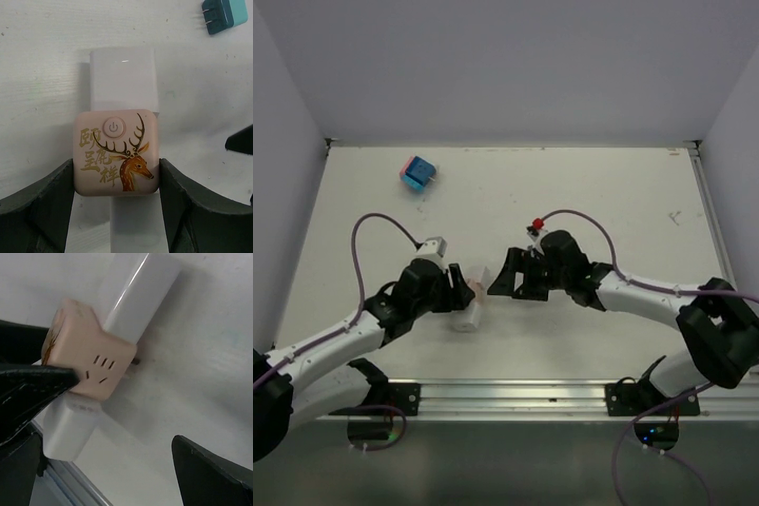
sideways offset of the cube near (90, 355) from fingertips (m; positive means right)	-0.011
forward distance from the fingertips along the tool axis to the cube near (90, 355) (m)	0.062
